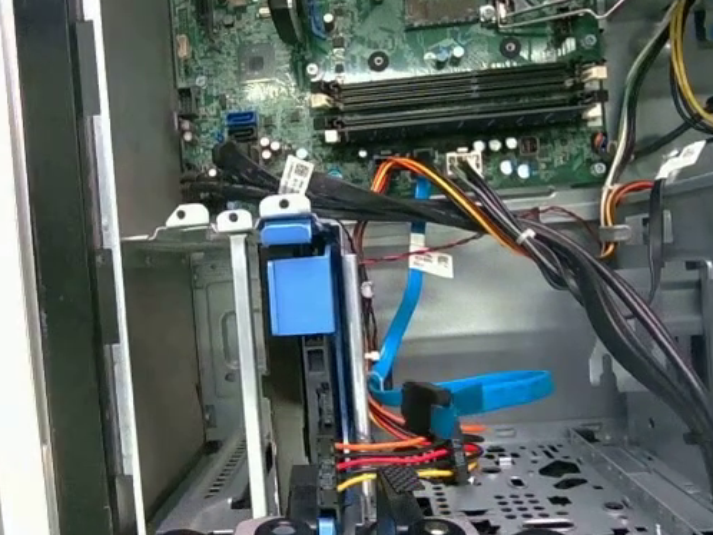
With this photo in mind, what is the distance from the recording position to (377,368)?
27.6 cm

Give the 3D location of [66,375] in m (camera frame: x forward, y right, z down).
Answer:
(0.177, -0.094, 0.035)

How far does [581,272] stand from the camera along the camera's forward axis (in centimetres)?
26.1

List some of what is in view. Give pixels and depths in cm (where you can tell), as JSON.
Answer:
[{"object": "motherboard", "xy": [431, 25], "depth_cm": 33.0}, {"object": "blue flat data cable", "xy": [474, 388]}, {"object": "disk", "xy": [299, 299], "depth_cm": 19.3}]

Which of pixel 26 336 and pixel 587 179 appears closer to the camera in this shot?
pixel 587 179

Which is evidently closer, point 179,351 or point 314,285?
point 314,285

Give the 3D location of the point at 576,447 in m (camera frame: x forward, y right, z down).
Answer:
(0.326, 0.123, 0.101)

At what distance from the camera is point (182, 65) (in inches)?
13.11

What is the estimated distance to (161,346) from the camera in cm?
27.6

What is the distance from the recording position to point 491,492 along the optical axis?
10.91 inches

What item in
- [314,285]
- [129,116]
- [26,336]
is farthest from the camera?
[26,336]

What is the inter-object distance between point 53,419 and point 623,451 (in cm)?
29.4

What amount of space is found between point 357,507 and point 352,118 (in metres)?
0.21

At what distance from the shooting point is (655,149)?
1.112 feet

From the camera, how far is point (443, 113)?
32.4 centimetres

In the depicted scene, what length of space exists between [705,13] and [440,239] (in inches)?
8.22

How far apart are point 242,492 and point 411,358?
14.0 cm

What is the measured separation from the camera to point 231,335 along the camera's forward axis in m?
0.35
